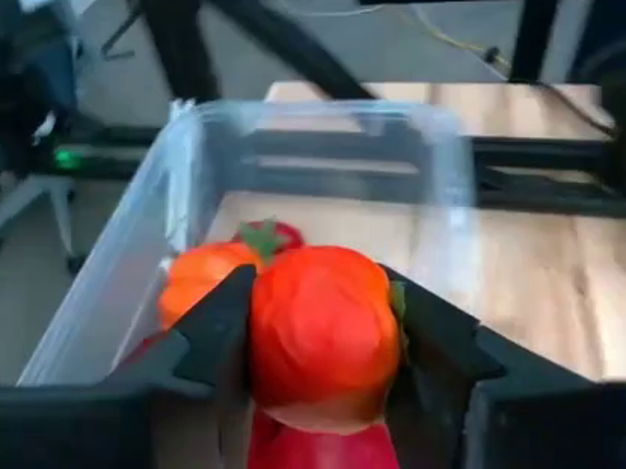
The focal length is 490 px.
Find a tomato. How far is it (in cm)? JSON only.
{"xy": [326, 343], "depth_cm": 7.7}
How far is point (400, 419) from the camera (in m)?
0.083
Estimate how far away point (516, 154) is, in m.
0.440
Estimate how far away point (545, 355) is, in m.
0.332
